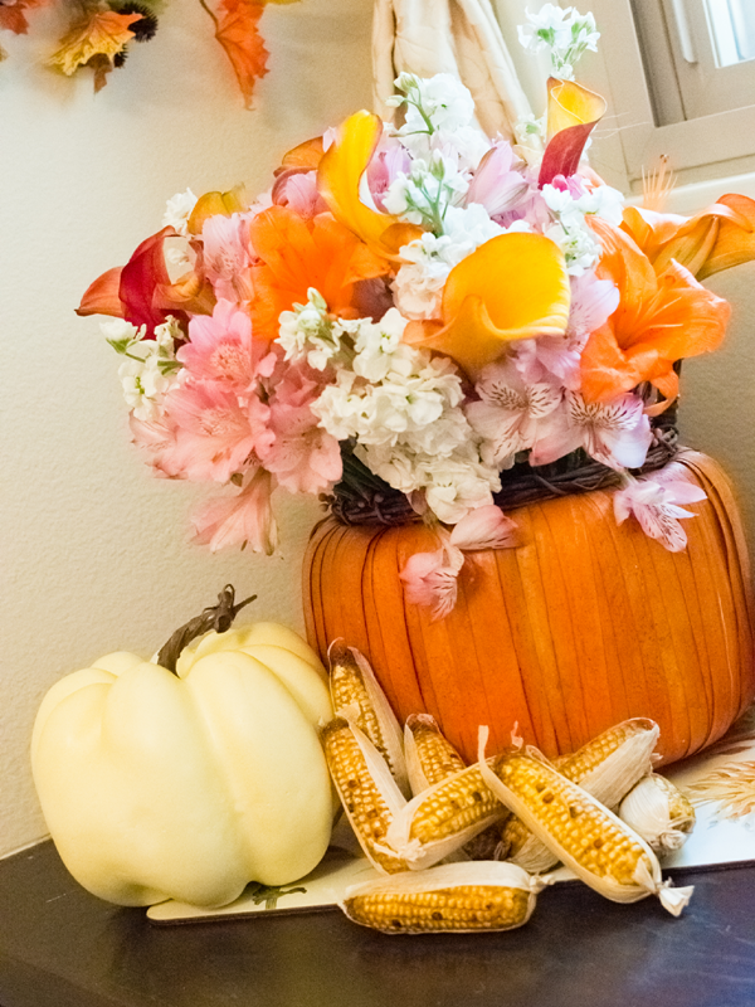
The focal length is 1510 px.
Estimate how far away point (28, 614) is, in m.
0.980
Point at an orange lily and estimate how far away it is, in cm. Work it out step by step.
Position in the image: (647, 322)
Endpoints: (628, 390), (671, 262)
Span in the image = sqrt((671 - 628)^2 + (390 - 262)^2) = 135 px
Real span: about 7.0 cm
Depth = focal length * real span / span in the image = 1510 * 7.0 / 135 = 78.3 cm
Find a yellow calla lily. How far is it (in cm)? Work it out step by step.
Position in the image: (498, 301)
Endpoints: (429, 349), (563, 254)
Span in the image = sqrt((563 - 429)^2 + (349 - 254)^2) = 164 px
Real span: about 7.8 cm
Depth = focal length * real span / span in the image = 1510 * 7.8 / 164 = 71.8 cm
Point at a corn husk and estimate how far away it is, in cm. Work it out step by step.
Position in the image: (597, 823)
Endpoints: (481, 748), (680, 911)
Span in the image = sqrt((680 - 481)^2 + (911 - 748)^2) = 257 px
Real span: about 12.2 cm
Depth = focal length * real span / span in the image = 1510 * 12.2 / 257 = 71.7 cm
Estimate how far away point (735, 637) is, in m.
0.839
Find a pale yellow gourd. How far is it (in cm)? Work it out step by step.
Position in the image: (188, 769)
Endpoints: (47, 817), (331, 714)
Span in the image = sqrt((331 - 47)^2 + (817 - 714)^2) = 302 px
Real span: about 16.2 cm
Depth = focal length * real span / span in the image = 1510 * 16.2 / 302 = 81.0 cm
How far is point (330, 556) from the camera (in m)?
0.877
